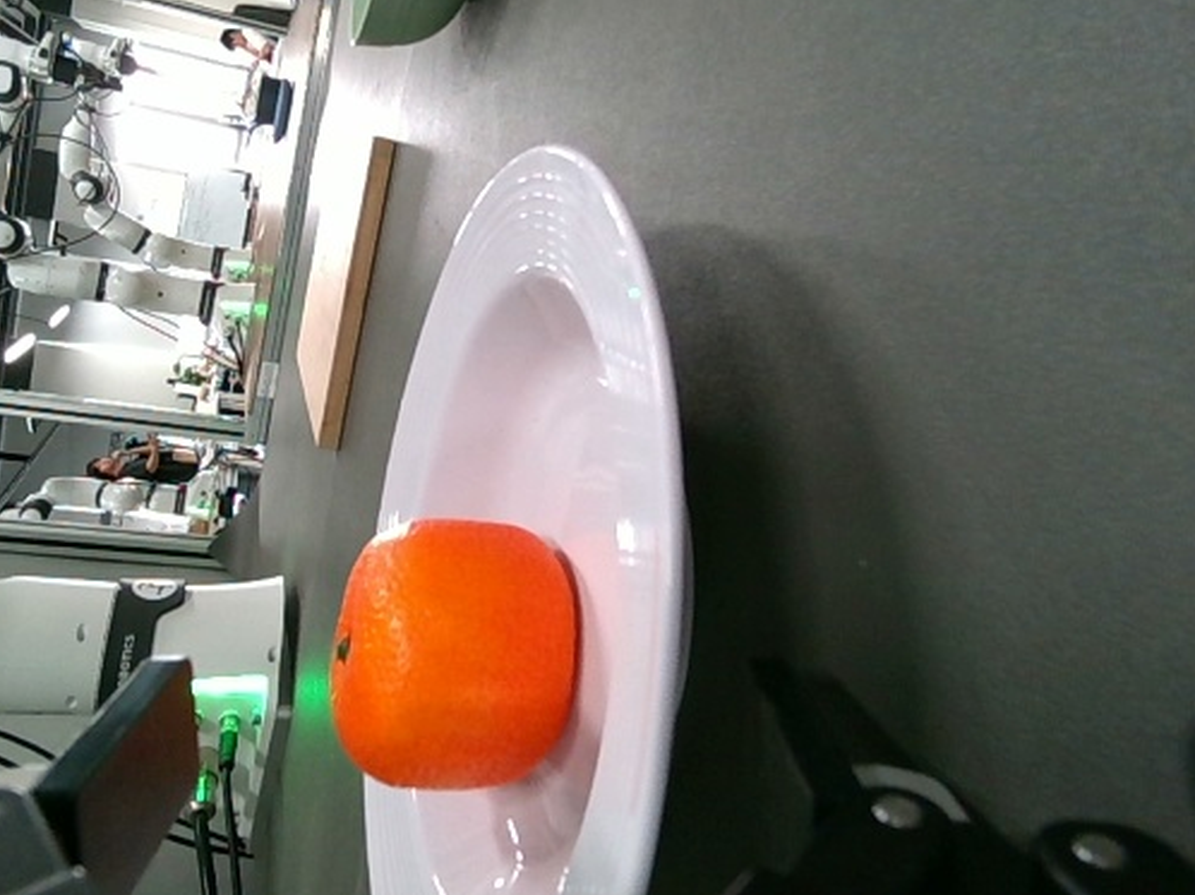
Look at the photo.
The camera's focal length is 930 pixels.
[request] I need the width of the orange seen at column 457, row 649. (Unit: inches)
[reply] about 2.4 inches
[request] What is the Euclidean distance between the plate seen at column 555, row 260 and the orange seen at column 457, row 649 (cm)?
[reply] about 9.5 centimeters
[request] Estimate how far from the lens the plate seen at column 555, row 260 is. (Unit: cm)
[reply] about 22.1 centimeters
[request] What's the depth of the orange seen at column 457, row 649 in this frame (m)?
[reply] about 0.219 meters
